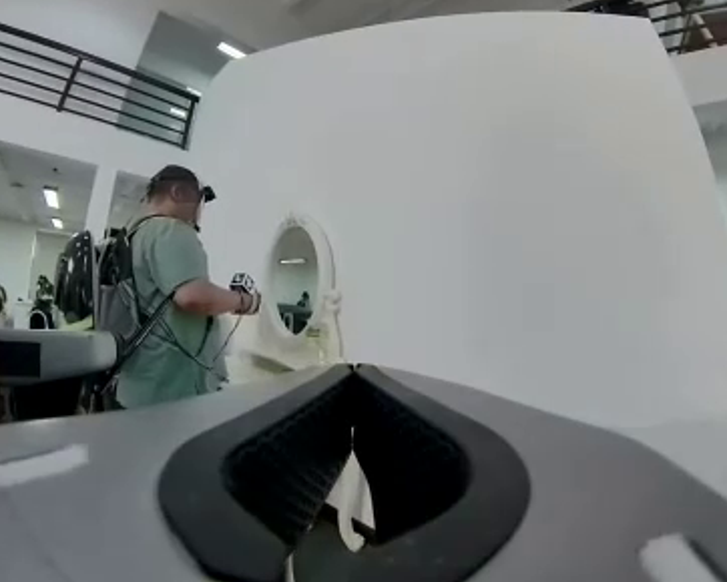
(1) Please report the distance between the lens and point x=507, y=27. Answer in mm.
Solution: 846 millimeters.
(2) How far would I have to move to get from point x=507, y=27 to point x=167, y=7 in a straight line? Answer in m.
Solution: 5.051 meters.
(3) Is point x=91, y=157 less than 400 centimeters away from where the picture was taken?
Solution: Yes.
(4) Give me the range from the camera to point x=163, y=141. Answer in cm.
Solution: 281.6 centimeters.
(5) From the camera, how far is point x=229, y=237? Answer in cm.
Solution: 210.2 centimeters.
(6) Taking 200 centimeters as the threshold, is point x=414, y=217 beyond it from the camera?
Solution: No.
